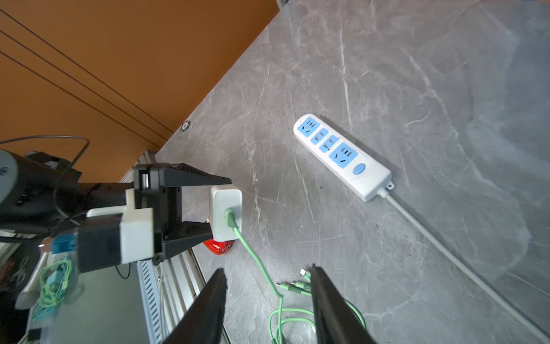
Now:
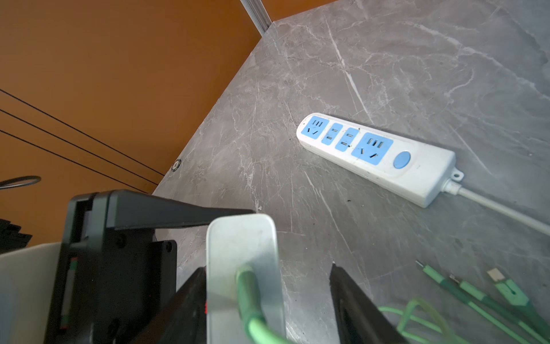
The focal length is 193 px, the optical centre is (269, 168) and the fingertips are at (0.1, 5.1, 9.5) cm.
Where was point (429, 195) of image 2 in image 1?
[368, 195]
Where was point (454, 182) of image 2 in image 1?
[385, 190]
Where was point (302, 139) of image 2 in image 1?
[296, 134]
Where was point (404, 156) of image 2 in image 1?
[361, 166]
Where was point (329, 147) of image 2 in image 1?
[315, 147]
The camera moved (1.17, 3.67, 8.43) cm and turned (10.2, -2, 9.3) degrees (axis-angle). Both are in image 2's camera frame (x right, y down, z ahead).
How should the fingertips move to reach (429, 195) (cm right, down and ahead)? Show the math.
Match in image 1: (368, 195)
Lens distortion: small
Corrected for the turn = (368, 195) rotated by (-10.2, 2, -9.3) degrees = (386, 214)
Disparity in x = 386 − 429 = -43 px
Pixels from centre = 386 − 269 = 117 px
Depth = (focal length × move right − pixels from centre × move ahead) / disparity = (193 × 1.17 − 117 × 8.43) / (-43) = (225.81 − 986.31) / (-43) = -760.5 / (-43) = 17.7 cm
Right of the camera ≈ 14.8 cm
Down from the camera ≈ 2.3 cm
From the fingertips = (right, down, depth) − fingertips = (14.8, 2.3, 17.7) − (0.1, 5.1, 9.5) = (14.7, -2.8, 8.2) cm
Is that point where the fingertips would close? no
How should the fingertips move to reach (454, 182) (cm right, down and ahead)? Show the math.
Match in image 1: (385, 190)
Lens distortion: small
Corrected for the turn = (385, 190) rotated by (-10.2, 2, -9.3) degrees = (403, 206)
Disparity in x = 403 − 454 = -51 px
Pixels from centre = 403 − 269 = 134 px
Depth = (focal length × move right − pixels from centre × move ahead) / disparity = (193 × 1.17 − 134 × 8.43) / (-51) = (225.81 − 1129.62) / (-51) = -903.81 / (-51) = 17.7 cm
Right of the camera = (x − centre x) × depth / focal length = (454 − 269) × 17.7 / 193 = 17.0 cm
Down from the camera = (y − centre y) × depth / focal length = (182 − 168) × 17.7 / 193 = 1.3 cm
From the fingertips = (right, down, depth) − fingertips = (17.0, 1.3, 17.7) − (0.1, 5.1, 9.5) = (16.9, -3.8, 8.2) cm
Is that point where the fingertips would close? no
